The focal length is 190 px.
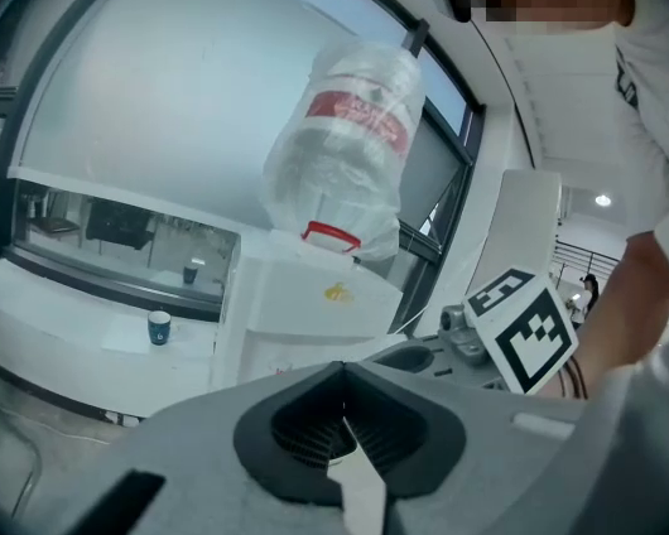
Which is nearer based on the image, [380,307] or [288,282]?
[288,282]

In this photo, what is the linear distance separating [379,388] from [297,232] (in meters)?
0.30

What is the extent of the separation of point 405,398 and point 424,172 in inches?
57.21

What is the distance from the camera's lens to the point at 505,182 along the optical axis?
1.02m

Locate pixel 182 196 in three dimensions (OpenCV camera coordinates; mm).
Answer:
(-603, -283, 620)

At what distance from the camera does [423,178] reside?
1.19m

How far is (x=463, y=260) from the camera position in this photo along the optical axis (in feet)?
3.92

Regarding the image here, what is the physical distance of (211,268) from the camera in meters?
0.87

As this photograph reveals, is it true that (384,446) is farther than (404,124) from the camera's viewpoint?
No

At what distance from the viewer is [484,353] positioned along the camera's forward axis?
0.11 m

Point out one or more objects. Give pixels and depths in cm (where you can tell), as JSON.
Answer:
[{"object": "small dark-blue cup", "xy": [159, 326]}, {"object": "white ledge", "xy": [66, 318]}, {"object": "upturned bottle", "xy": [345, 141], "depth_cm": 27.3}]

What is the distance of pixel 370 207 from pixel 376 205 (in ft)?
0.05

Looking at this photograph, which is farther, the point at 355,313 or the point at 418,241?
the point at 418,241

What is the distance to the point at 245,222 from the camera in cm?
76.9

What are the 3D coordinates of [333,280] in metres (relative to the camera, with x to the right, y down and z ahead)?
(-0.001, 0.019, 0.273)

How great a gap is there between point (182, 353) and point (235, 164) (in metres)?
0.72

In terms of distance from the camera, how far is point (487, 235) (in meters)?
1.09

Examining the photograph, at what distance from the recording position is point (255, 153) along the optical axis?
694mm
